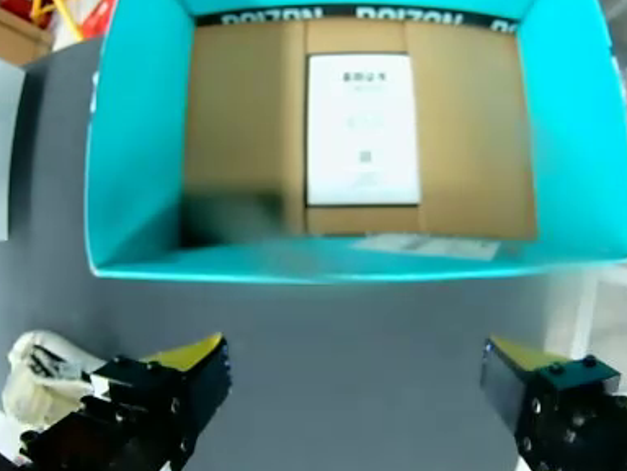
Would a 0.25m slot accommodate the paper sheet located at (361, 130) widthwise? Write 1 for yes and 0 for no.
1
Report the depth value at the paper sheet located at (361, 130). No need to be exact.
35cm
